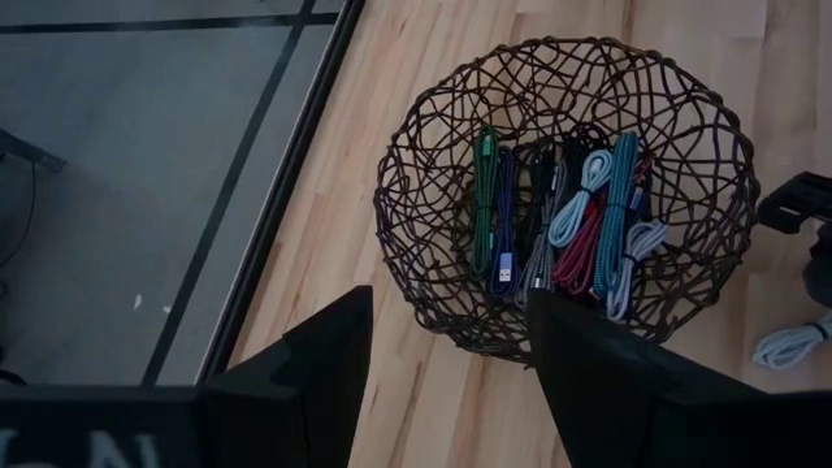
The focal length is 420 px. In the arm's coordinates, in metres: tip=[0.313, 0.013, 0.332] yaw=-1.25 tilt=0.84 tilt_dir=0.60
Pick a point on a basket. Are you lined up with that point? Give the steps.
Basket: at (553, 86)
Where the gripper would land if lowered straight down: (535, 403)
Offset right in the image: about 0.061 m
Offset up in the image: about 0.337 m
Image right, in the arm's axes = (cos(yaw), sin(yaw)) = (cos(-1.25), sin(-1.25)) = (0.315, -0.949)
Image up, in the arm's axes = (-sin(yaw), cos(yaw)) = (0.949, 0.315)
Move = offset right * image right + offset up * image up = 0.061 * (0.315, -0.949) + 0.337 * (0.949, 0.315) = (0.339, 0.048) m
Goal = tip + move = (0.313, 0.013) + (0.339, 0.048) = (0.652, 0.061) m
Length of the move = sqrt(0.339^2 + 0.048^2) = 0.342 m
Lined up (within 0.02 m)? 0.342 >= 0.02, so no
